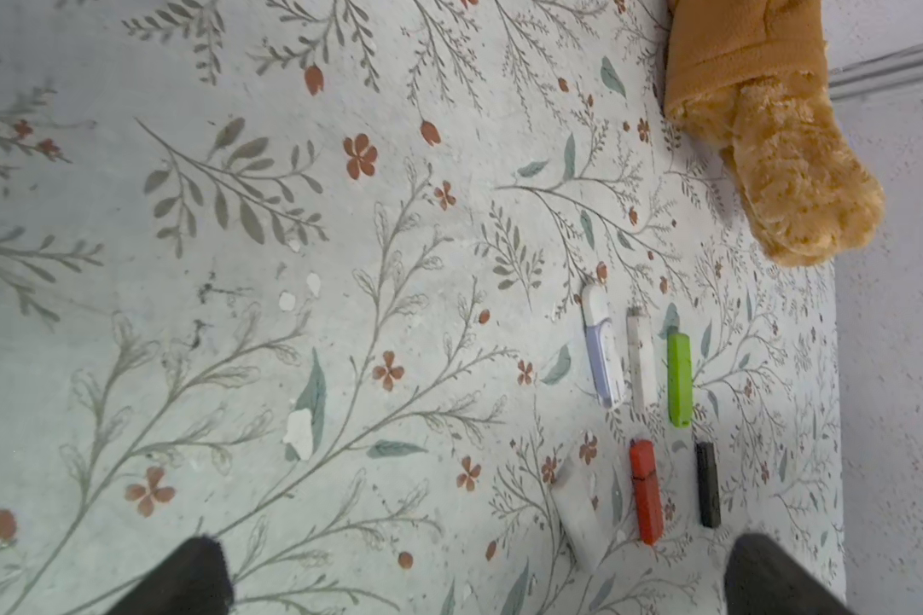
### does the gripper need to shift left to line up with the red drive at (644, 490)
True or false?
false

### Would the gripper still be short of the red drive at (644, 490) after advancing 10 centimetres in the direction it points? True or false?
true

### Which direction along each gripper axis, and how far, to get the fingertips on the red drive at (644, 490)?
right: 9.5 centimetres; down: 20.2 centimetres; forward: 18.9 centimetres

